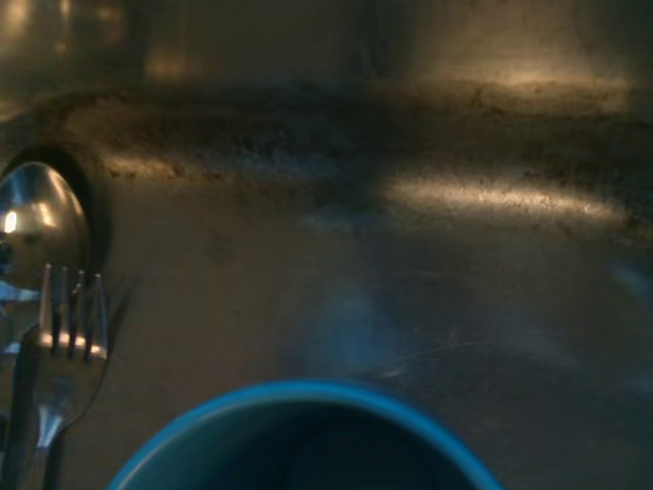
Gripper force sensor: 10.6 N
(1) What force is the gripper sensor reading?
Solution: 10.6 N
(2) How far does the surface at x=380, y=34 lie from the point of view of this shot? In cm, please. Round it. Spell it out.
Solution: twenty-four centimetres
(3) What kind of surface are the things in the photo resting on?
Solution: A worn, stained metal surface
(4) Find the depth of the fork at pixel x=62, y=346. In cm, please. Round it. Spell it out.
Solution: twenty-five centimetres
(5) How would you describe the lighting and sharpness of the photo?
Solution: Dim and somewhat blurry
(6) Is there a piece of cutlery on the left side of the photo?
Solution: Yes
